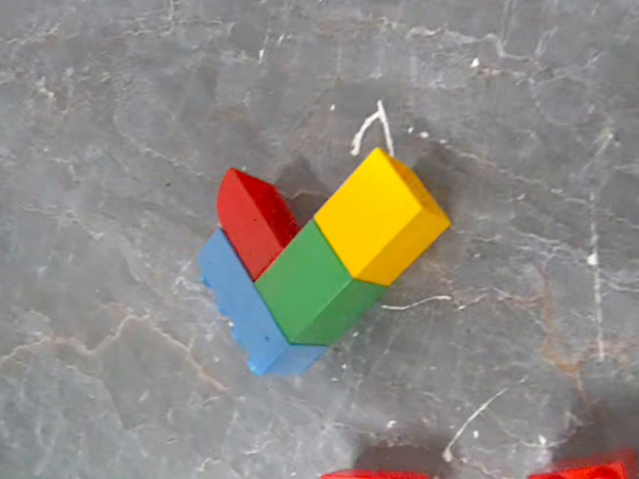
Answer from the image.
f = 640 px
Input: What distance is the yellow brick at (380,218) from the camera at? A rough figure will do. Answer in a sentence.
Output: The camera sees the yellow brick at (380,218) at a depth of 10 inches.
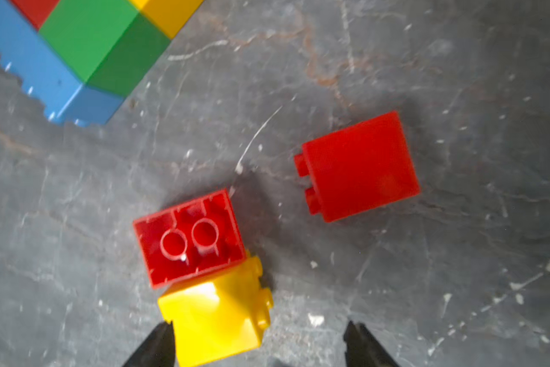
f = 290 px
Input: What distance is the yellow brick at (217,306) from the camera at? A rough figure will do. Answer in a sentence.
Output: The camera sees the yellow brick at (217,306) at a depth of 5 inches.
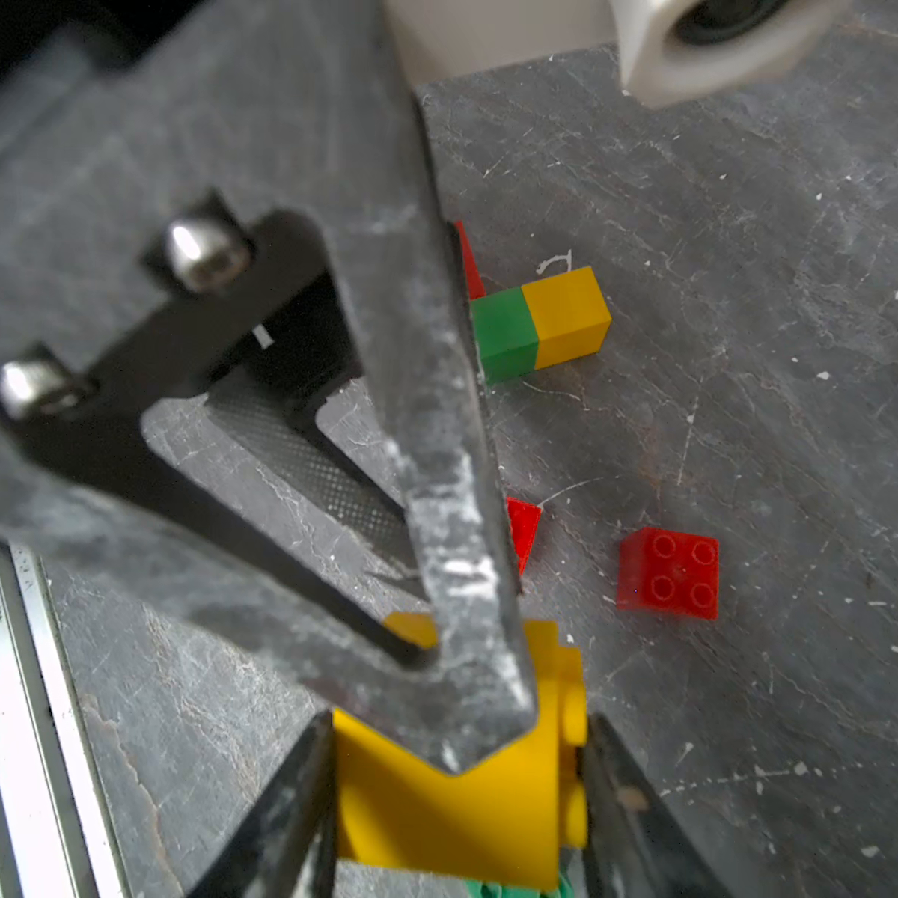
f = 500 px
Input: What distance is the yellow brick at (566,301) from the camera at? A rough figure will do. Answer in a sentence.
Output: The camera sees the yellow brick at (566,301) at a depth of 10 inches.
